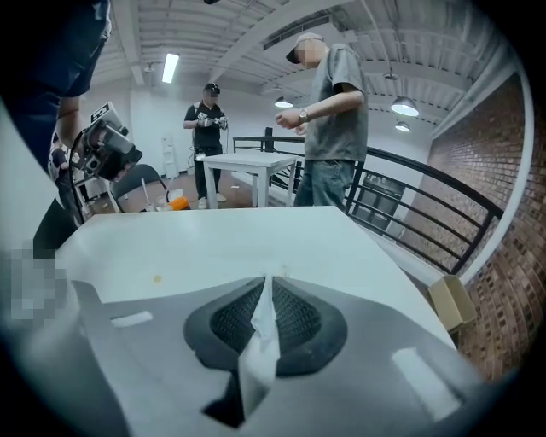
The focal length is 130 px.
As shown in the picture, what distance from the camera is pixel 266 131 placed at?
314.5 cm

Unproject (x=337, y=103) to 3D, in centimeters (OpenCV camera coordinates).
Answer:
(28.7, -49.6, 42.6)

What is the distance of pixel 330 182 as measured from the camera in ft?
2.097

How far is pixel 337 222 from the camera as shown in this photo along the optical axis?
0.657 feet

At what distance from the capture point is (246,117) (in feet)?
11.689

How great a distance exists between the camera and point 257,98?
3.363 metres

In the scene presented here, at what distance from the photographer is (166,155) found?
9.037ft

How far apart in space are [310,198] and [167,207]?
41.22 inches

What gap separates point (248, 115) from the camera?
3.560m

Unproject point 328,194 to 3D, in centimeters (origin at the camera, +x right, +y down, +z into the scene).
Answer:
(30.9, -11.9, 66.6)

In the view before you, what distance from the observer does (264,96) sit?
3.391 m

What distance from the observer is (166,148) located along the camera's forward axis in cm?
268.3

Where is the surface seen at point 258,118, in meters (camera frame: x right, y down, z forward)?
(-0.480, -3.292, 3.723)
